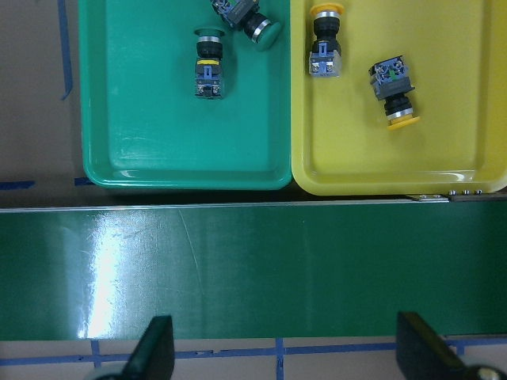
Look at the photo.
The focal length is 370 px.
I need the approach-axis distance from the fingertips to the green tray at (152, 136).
About 30.5 centimetres.
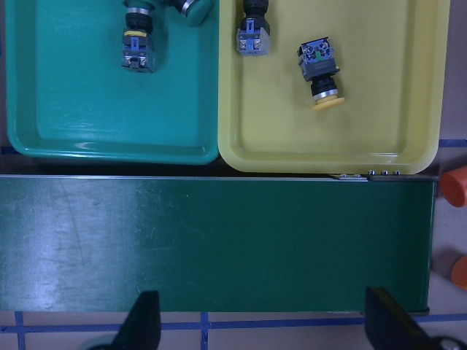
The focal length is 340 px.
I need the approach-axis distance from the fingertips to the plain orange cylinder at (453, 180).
About 26.5 centimetres.
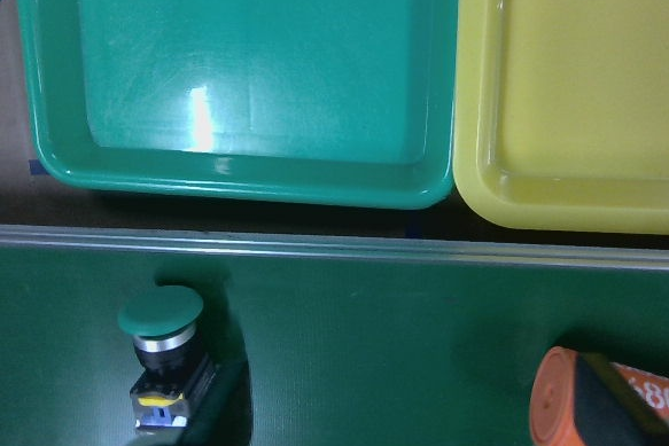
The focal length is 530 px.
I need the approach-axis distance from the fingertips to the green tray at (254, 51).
About 16.2 centimetres.
